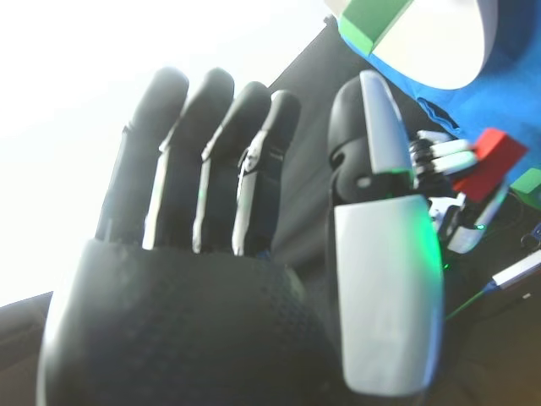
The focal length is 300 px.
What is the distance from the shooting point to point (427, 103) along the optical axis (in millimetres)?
397

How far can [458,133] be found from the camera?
1.320ft

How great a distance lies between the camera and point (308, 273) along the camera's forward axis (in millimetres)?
763
